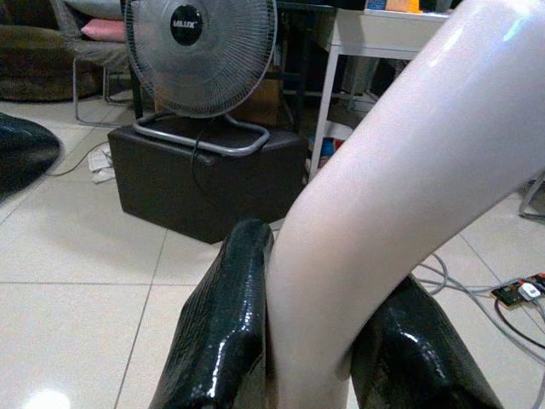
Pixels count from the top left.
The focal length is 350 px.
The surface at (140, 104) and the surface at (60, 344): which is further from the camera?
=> the surface at (140, 104)
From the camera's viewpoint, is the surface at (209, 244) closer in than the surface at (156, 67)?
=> no
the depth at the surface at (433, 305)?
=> 0.062 metres
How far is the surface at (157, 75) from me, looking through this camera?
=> 0.903 metres
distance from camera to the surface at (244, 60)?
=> 0.841 metres
